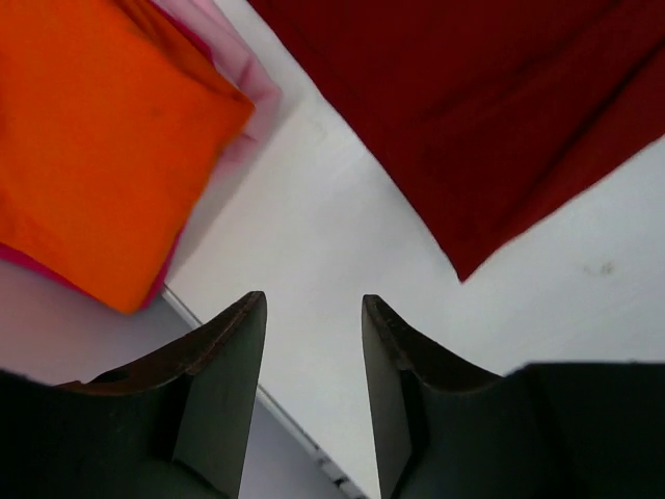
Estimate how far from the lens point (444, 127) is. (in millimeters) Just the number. 244
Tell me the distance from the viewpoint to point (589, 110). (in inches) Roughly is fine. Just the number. 9
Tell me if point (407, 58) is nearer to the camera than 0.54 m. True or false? true
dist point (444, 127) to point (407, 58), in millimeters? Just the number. 45
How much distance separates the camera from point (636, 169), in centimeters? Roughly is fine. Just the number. 24
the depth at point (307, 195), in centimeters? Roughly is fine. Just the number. 30
